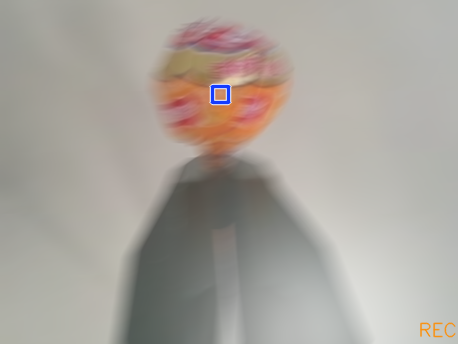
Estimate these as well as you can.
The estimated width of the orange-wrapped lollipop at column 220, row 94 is 28 millimetres.
